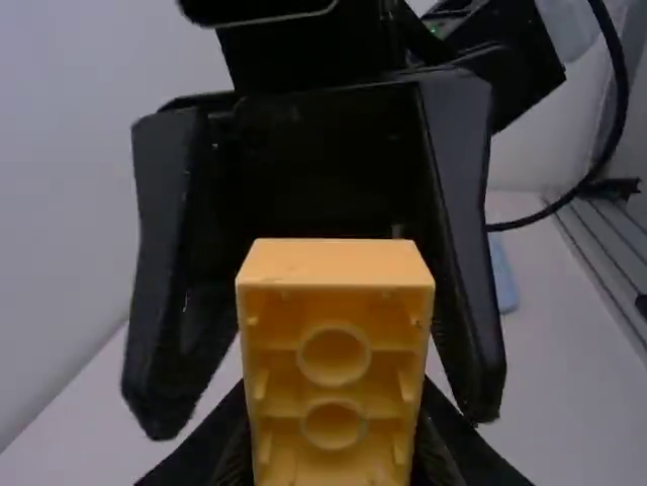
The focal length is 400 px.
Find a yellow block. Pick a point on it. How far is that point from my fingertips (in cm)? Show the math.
Where the fingertips would meet: at (334, 390), depth ≈ 9.5 cm
Yellow block: at (336, 311), depth ≈ 6.5 cm
Forward = object depth − fingertip depth = 6.5 − 9.5 = -3.0 cm
Right of the fingertips ≈ 0.0 cm
Down from the fingertips ≈ -2.4 cm
Straight-line distance = √(forward² + right² + down²) = √((-3.0)² + 0.0² + (-2.4)²) = 3.8 cm
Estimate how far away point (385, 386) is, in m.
0.070
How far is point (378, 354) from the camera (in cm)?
6.8
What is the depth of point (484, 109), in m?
0.096
